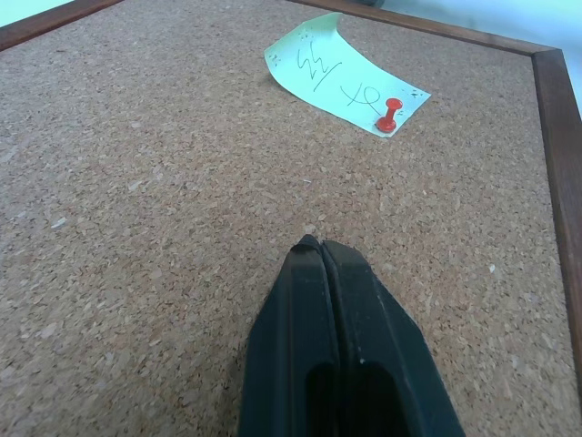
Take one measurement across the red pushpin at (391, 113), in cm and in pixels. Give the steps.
True size ≈ 1.4 cm
Edges: (383, 131), (398, 99)
Size in the image = sqrt((398 - 383)^2 + (131 - 99)^2) = 35 px
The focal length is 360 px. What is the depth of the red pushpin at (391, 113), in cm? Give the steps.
Depth = focal length * true size / size in the image = 360 * 1.4 / 35 = 14.4 cm
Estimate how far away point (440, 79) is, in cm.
19.2
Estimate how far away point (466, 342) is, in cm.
9.4
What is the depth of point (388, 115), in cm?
15.3
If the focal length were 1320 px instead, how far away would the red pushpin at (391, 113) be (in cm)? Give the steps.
Depth = focal length * true size / size in the image = 1320 * 1.4 / 35 = 52.8 cm
